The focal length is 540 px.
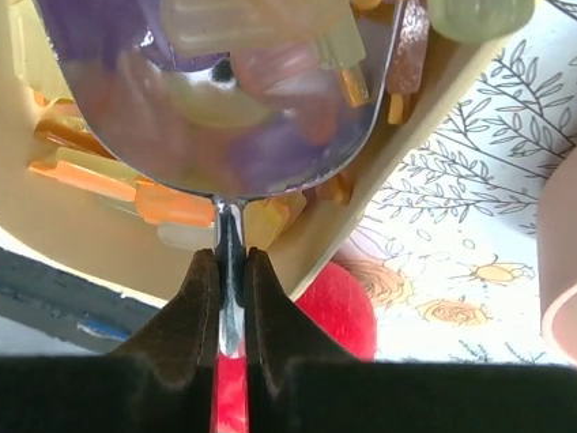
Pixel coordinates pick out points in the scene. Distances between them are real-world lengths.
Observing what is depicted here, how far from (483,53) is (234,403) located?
131 mm

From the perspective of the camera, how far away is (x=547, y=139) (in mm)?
147

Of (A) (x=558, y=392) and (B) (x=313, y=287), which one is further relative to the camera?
(B) (x=313, y=287)

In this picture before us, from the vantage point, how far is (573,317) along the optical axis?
15.5cm

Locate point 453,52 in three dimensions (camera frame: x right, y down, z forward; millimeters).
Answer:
(27, -27, 90)

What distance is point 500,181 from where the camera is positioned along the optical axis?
6.44 inches

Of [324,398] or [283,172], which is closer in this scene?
[324,398]

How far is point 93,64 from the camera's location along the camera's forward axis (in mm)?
92

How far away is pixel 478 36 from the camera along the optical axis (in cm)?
7.2

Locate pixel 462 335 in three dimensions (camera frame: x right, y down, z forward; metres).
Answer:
(0.077, 0.053, 0.249)

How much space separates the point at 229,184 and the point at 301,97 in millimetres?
25

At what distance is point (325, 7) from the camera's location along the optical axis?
0.275 ft

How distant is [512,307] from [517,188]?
0.074 meters

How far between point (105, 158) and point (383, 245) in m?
0.105

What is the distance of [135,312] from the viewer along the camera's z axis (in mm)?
323

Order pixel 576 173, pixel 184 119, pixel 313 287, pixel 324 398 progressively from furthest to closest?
pixel 313 287, pixel 576 173, pixel 184 119, pixel 324 398

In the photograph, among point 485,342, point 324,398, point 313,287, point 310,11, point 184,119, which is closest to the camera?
point 324,398

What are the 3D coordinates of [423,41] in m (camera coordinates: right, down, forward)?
(0.023, -0.030, 0.092)

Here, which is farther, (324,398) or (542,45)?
(542,45)

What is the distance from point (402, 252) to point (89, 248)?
11.3 cm

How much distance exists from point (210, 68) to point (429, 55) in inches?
1.57

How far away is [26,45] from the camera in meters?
0.133

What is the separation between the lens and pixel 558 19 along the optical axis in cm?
11.9
